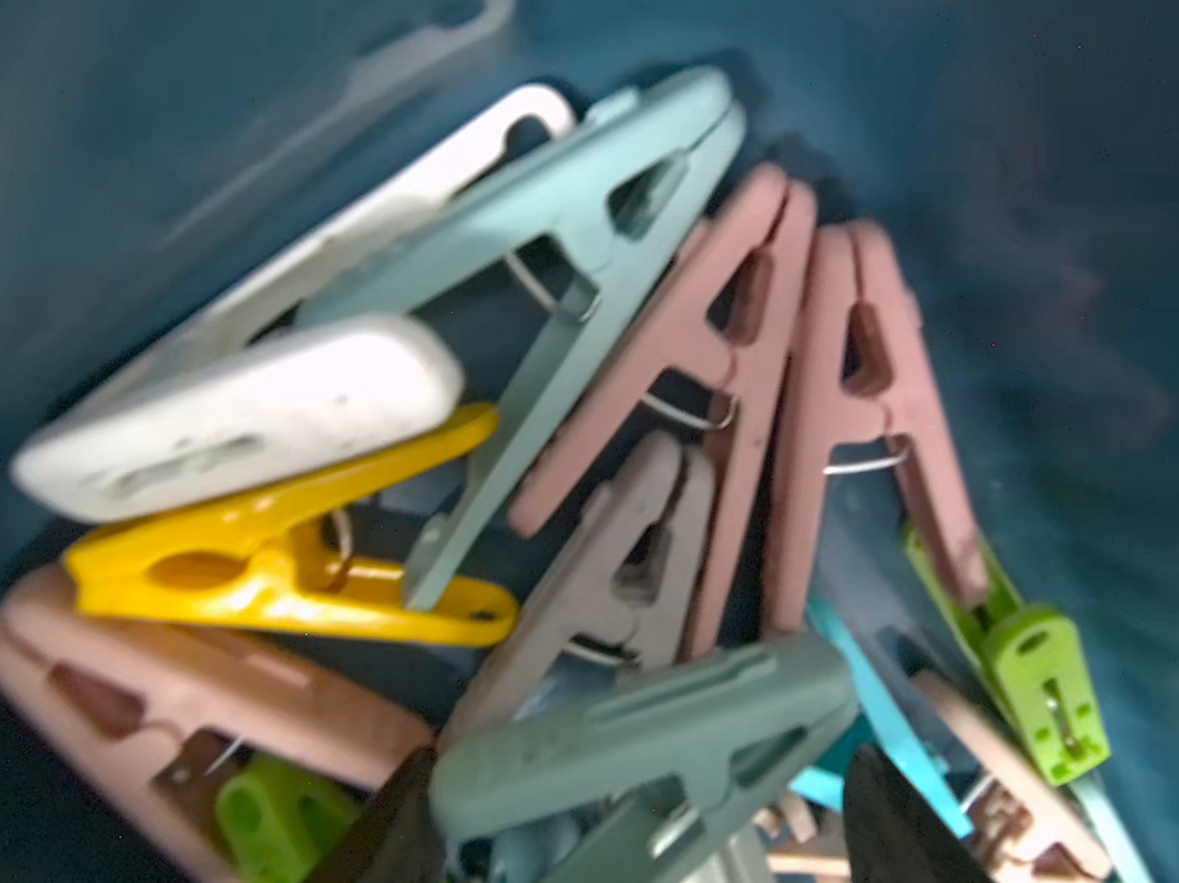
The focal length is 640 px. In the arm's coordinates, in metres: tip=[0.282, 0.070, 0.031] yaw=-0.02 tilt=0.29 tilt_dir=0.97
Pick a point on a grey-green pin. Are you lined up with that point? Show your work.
Grey-green pin: at (705, 713)
Going straight down, the gripper lands at: (642, 781)
Gap right in the picture ≈ 0.008 m
Gap up in the picture ≈ 0.016 m
Picture right, in the arm's axes = (cos(yaw), sin(yaw)) = (cos(-0.02), sin(-0.02)) = (1.000, -0.020)
Picture up, in the arm's axes = (-sin(yaw), cos(yaw)) = (0.020, 1.000)
Move = gap right × picture right + gap up × picture up = 0.008 × (1.000, -0.020) + 0.016 × (0.020, 1.000) = (0.008, 0.016) m
Goal = tip + move = (0.282, 0.070) + (0.008, 0.016) = (0.290, 0.086) m
Length of the move = √(0.008² + 0.016²) = 0.018 m
Lined up (within 0.02 m)? 0.018 < 0.02, so yes
